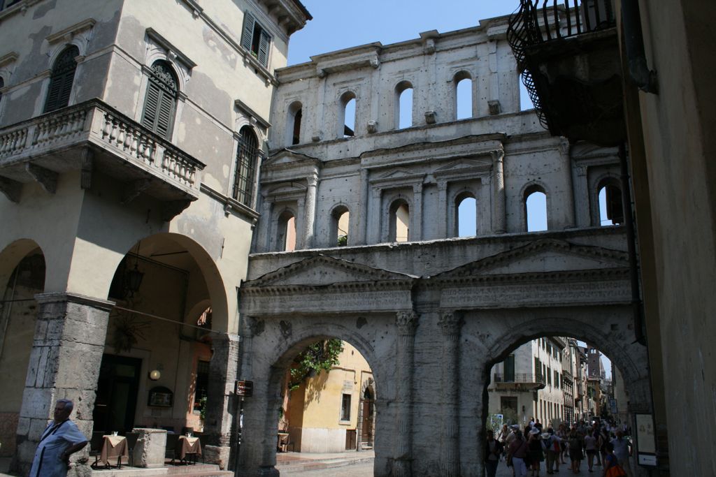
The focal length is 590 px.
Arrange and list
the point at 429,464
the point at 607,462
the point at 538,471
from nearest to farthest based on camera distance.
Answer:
the point at 607,462
the point at 429,464
the point at 538,471

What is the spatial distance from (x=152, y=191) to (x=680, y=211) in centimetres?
1249

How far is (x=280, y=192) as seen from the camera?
1838 centimetres

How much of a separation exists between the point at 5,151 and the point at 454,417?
1189 cm

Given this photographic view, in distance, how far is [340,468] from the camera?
64.4 ft

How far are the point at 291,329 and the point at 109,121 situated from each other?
24.4ft

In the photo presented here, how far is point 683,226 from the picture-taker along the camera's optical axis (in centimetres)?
319

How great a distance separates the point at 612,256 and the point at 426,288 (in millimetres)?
4451

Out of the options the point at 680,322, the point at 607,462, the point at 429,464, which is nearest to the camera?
the point at 680,322

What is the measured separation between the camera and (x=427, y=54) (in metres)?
17.9

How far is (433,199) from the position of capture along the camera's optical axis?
16.6 meters

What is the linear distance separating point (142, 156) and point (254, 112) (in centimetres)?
596

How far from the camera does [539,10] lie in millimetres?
16672

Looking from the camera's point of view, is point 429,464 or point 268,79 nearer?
point 429,464

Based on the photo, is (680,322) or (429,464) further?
(429,464)

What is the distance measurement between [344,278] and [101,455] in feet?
23.4

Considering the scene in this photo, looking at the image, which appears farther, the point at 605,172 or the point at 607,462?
the point at 605,172

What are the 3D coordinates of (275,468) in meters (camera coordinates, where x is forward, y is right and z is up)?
(16.45, -2.28, -6.40)

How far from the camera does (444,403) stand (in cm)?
1424

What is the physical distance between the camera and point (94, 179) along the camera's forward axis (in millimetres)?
12812

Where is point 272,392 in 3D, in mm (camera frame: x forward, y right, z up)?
(16641, -2404, -4337)

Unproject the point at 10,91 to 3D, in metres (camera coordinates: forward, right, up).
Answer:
(15.83, -9.27, 3.92)

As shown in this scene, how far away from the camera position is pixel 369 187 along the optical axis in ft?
56.9
